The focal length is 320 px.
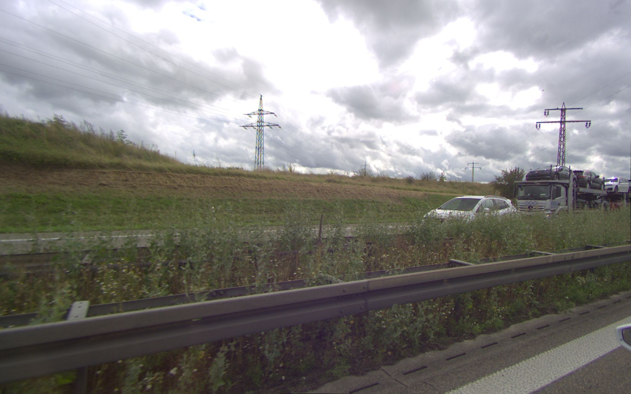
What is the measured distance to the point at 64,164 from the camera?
17.3m

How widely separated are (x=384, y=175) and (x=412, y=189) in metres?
7.94

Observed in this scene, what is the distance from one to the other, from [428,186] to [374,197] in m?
10.0

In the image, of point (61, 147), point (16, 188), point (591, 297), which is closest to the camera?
point (591, 297)

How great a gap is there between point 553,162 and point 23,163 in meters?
63.5

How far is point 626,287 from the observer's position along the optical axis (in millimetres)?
5905

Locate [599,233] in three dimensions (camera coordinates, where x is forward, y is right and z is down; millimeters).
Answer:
(7003, 6096, 716)

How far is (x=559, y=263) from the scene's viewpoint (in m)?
4.85

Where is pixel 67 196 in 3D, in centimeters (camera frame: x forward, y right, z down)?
(1551, -1202, -13)

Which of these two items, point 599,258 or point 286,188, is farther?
point 286,188

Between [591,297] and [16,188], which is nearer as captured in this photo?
[591,297]

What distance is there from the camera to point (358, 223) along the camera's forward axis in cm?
585

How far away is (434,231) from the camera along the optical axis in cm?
599

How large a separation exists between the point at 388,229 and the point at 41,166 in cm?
1921

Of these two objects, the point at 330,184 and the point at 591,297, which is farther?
the point at 330,184

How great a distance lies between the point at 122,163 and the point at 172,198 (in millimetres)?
3975

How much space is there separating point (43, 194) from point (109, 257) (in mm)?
15521

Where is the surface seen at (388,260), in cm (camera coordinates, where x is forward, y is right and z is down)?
(443, 97, 81)

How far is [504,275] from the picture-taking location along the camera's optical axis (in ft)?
13.6

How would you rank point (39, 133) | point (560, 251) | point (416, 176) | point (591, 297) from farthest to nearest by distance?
point (416, 176) → point (39, 133) → point (560, 251) → point (591, 297)

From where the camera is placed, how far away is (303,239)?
16.1ft

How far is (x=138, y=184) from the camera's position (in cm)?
1789

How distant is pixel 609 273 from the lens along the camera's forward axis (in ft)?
20.2
